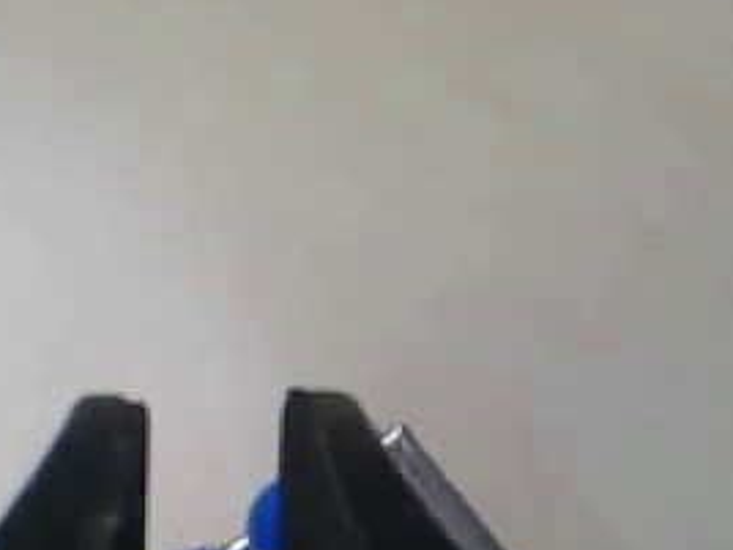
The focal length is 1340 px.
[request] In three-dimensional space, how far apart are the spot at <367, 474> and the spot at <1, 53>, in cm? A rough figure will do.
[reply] Approximately 30 cm.
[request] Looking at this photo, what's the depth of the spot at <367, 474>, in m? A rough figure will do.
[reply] Roughly 0.10 m.
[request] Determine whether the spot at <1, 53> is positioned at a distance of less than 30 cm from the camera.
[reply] No
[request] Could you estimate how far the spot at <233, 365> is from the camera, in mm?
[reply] It's roughly 318 mm from the lens.
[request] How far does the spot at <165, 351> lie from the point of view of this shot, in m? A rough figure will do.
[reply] About 0.32 m.
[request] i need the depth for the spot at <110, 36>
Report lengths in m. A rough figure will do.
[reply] I'd estimate 0.38 m.
